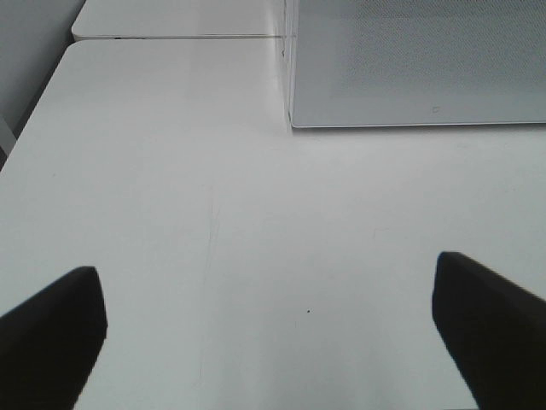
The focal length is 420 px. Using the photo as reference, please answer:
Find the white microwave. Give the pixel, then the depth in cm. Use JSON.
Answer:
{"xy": [419, 60], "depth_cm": 46.2}

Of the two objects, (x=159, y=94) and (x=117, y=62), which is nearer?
(x=159, y=94)

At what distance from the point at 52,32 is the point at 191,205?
42.6 cm

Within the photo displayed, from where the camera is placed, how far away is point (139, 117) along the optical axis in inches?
22.19

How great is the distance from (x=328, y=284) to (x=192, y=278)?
5.13 inches

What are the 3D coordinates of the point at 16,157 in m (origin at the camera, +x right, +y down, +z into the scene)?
(-0.309, -0.035, 0.516)

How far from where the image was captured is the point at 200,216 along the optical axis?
45.5 cm

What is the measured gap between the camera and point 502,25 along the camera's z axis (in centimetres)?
43.4

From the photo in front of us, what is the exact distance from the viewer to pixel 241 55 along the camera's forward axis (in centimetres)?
66.1

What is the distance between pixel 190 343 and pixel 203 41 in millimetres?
494

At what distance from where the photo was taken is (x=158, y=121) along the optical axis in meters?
0.558

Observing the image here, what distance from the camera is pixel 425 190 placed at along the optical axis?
0.477 metres

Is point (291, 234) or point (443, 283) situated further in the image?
point (291, 234)

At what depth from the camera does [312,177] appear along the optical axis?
1.613 feet

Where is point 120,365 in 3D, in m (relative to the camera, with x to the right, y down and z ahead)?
(-0.125, 0.148, 0.353)

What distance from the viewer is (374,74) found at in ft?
1.554

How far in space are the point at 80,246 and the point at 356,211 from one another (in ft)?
0.949

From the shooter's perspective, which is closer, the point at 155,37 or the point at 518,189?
the point at 518,189
